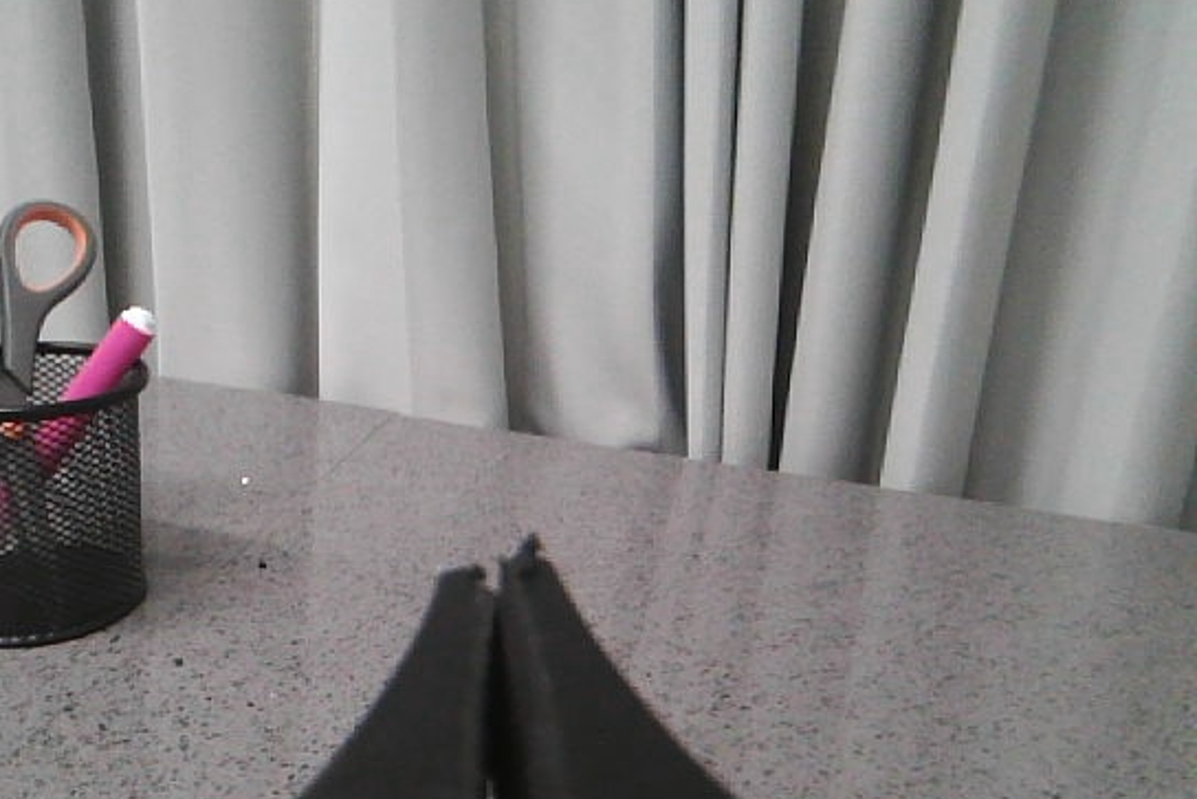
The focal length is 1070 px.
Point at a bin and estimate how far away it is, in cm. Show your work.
Position in the image: (27, 494)
Edge pixels: (25, 406), (51, 642)
Apparent size = sqrt((51 - 25)^2 + (642 - 406)^2) = 237 px
Real size: about 9.6 cm
Depth = focal length * real size / apparent size = 1070 * 9.6 / 237 = 43.3 cm
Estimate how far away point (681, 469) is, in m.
0.639
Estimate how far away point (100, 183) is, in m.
0.742
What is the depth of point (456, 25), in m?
0.636
